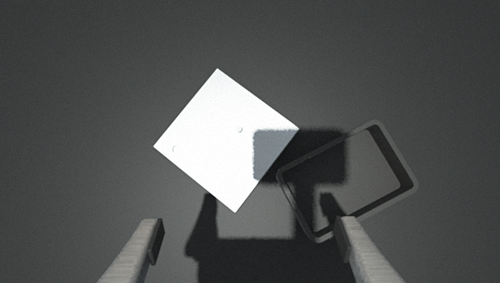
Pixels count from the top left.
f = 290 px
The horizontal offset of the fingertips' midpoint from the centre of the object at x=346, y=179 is 7cm.
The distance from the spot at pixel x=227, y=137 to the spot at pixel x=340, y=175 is 9cm.
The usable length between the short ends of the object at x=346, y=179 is 8cm.
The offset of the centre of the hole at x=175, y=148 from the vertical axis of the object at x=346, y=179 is 13cm.
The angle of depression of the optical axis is 81°.
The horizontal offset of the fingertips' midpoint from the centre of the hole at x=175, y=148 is 8cm.
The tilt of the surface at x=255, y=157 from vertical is 90°.
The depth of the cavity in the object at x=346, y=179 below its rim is 2cm.
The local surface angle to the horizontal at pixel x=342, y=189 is 0°.
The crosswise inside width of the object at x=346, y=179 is 5cm.
